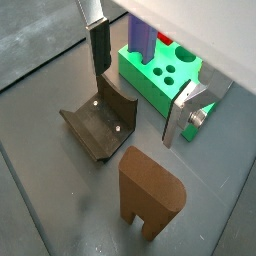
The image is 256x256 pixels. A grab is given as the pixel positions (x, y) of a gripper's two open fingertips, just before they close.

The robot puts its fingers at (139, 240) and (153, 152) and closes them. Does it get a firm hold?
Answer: Yes

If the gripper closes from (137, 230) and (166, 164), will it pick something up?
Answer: Yes

